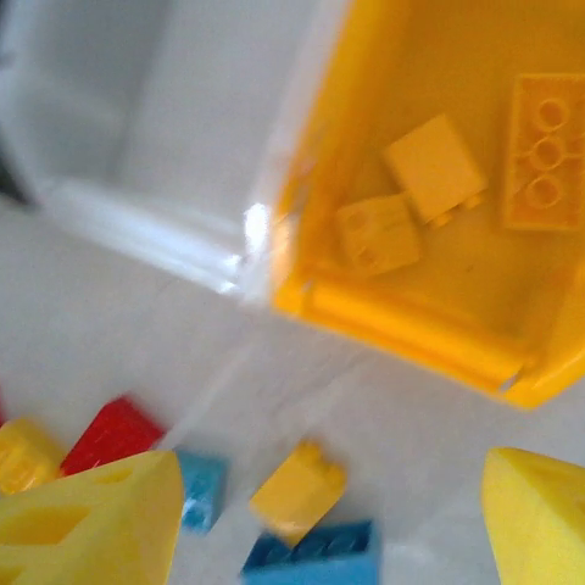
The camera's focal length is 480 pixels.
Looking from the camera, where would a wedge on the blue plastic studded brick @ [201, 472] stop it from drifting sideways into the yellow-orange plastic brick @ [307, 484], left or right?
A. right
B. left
A
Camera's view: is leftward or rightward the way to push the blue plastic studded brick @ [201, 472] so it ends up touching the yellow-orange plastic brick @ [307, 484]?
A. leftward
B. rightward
B
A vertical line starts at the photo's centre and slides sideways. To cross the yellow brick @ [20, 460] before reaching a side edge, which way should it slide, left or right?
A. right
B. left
B
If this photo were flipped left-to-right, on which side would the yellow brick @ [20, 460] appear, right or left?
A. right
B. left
A
